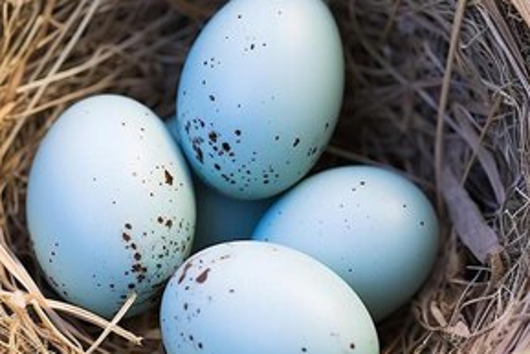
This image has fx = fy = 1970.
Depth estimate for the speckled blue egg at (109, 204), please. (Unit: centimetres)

24.4 centimetres, roughly.

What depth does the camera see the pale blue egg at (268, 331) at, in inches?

The pale blue egg at (268, 331) sits about 9.1 inches away.

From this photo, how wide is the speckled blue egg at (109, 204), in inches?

Roughly 0.8 inches.

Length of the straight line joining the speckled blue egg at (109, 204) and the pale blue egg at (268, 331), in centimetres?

Close to 2.8 centimetres.

